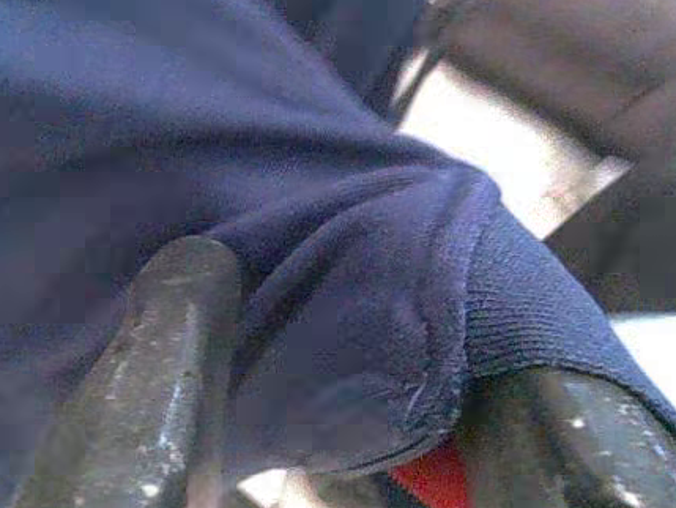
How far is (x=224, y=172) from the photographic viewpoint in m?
0.106

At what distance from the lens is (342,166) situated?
109 mm

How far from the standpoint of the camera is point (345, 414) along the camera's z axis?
0.079 meters

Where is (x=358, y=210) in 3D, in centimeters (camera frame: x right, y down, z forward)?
(0.3, -0.6, 8.9)

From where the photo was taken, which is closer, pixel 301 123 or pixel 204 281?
pixel 204 281

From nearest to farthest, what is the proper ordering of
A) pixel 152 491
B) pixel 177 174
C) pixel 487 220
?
pixel 152 491 → pixel 487 220 → pixel 177 174

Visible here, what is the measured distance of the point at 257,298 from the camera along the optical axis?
91 millimetres

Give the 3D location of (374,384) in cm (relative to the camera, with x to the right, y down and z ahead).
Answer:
(0.4, 1.6, 7.6)

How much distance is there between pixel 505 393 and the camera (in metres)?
0.065

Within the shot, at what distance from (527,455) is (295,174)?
0.062 metres

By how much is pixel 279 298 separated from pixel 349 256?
1.2 centimetres

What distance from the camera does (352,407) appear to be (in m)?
0.078

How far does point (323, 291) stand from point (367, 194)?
15 mm

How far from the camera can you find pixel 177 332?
65mm

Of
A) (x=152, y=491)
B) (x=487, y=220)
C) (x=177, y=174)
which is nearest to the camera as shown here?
(x=152, y=491)

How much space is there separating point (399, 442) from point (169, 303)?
30 mm

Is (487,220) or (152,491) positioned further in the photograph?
(487,220)

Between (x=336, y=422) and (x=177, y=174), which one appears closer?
(x=336, y=422)

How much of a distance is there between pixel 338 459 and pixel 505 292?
0.031 m

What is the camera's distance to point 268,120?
107 millimetres

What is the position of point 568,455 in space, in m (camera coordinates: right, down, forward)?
(0.021, 0.019, 0.060)

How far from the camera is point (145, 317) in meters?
0.065
